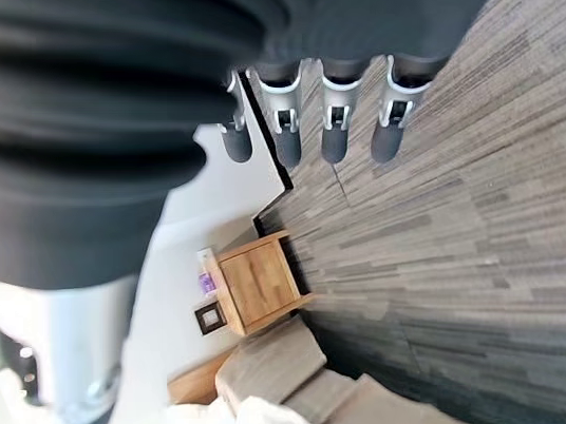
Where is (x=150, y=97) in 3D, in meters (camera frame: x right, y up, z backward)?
(-0.022, 0.019, -0.055)

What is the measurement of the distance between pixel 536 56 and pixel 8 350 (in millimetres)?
725

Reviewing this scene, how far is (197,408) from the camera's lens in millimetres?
1462

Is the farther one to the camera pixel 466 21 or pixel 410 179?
pixel 410 179

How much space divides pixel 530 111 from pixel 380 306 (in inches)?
30.55

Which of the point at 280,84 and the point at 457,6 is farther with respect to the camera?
the point at 280,84

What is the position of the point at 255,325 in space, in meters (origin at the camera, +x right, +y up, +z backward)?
(-0.127, -0.512, -1.488)

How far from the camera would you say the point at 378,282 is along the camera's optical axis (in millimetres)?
1125

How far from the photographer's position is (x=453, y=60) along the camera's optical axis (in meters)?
0.662

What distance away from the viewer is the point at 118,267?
0.075 meters

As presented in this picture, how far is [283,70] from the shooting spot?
4.84 inches

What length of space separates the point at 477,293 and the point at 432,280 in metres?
0.129

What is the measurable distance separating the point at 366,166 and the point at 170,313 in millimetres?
1218

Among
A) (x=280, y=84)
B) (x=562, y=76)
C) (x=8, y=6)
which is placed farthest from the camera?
(x=562, y=76)

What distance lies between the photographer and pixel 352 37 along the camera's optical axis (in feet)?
0.237

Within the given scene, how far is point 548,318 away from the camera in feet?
2.194

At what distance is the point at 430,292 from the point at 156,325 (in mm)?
1269

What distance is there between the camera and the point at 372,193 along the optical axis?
1013 millimetres

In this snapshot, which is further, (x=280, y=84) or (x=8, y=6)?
(x=280, y=84)

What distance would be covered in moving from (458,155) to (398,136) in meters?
0.662

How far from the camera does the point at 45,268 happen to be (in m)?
0.066

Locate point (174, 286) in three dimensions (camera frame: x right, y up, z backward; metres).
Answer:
(-0.548, -0.378, -1.678)

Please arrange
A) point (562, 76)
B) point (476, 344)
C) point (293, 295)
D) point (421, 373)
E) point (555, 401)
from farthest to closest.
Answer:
point (293, 295) → point (421, 373) → point (476, 344) → point (555, 401) → point (562, 76)
